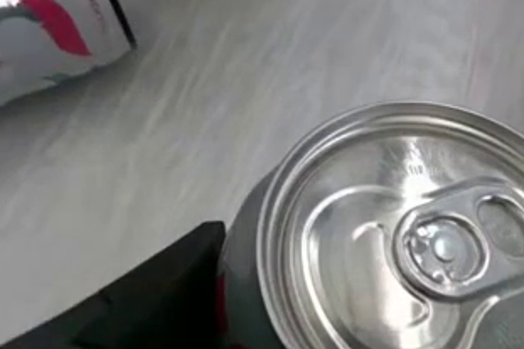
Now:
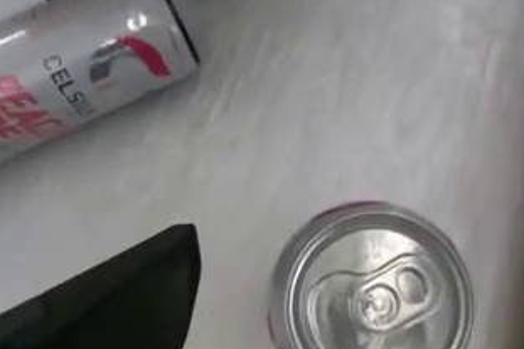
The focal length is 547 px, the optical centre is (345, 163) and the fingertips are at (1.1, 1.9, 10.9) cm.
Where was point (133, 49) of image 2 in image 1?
[30, 8]
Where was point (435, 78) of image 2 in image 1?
[448, 83]
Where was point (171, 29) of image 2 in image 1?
out of view
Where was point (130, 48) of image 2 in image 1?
[24, 5]
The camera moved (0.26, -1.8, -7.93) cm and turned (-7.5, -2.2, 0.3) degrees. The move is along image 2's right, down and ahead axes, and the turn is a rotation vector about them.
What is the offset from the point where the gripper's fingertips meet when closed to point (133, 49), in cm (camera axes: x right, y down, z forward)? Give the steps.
Match in image 1: (30, 8)
Lens distortion: small
Without the rotation = (30, 8) rotated by (7.5, 2.2, -0.3) degrees = (43, -67)
Parallax in y = -67 - 49 = -116 px
Pixels from centre = -67 - 163 = -230 px
Depth = (focal length × move down - pixels from centre × move ahead) / parallax = (547 × (-1.8) - (-230) × (-7.93)) / (-116) = (-984.6 - 1823.9) / (-116) = -2808.5 / (-116) = 24.2 cm
Right of the camera = (x - centre x) × depth / focal length = (133 - 345) × 24.2 / 547 = -9.4 cm
Down from the camera = (y - centre y) × depth / focal length = (49 - 163) × 24.2 / 547 = -5.0 cm
From the fingertips = (right, down, depth) - fingertips = (-9.4, -5.0, 24.2) - (1.1, 1.9, 10.9) = (-10.5, -6.9, 13.3) cm
If I closed now, would that point be between the fingertips? no
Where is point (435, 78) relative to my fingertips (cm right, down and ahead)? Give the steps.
Match in image 1: (448, 83)
Lens distortion: small
Without the rotation = (448, 83) rotated by (7.5, 2.2, -0.3) degrees = (473, 6)
Parallax in y = 6 - 78 = -72 px
Pixels from centre = 6 - 163 = -157 px
Depth = (focal length × move down - pixels from centre × move ahead) / parallax = (547 × (-1.8) - (-157) × (-7.93)) / (-72) = (-984.6 - 1245.01) / (-72) = -2229.61 / (-72) = 31.0 cm
Right of the camera = (x - centre x) × depth / focal length = (435 - 345) × 31.0 / 547 = 5.1 cm
Down from the camera = (y - centre y) × depth / focal length = (78 - 163) × 31.0 / 547 = -4.8 cm
From the fingertips = (right, down, depth) - fingertips = (5.1, -4.8, 31.0) - (1.1, 1.9, 10.9) = (4.0, -6.7, 20.1) cm
If I closed now, would that point be between the fingertips? no
